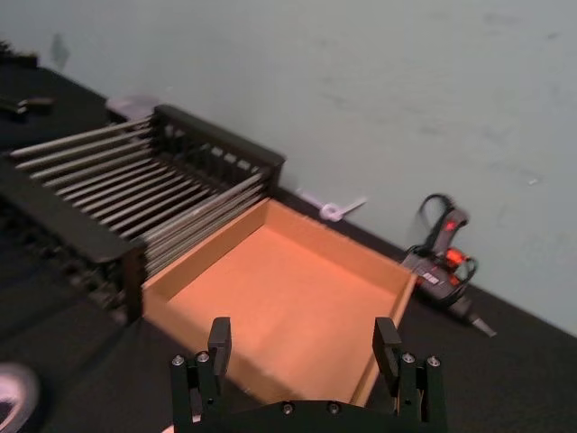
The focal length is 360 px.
> Tell me by how much the spot at (343, 95) is farther from the camera than the spot at (62, 265). Round it.
The spot at (343, 95) sits 12 centimetres further back.
> Looking at this photo, what's the depth of the spot at (365, 380)? Round it.
Maybe 28 centimetres.
> Estimate depth: the spot at (556, 267). Round it.
Looks like 40 centimetres.
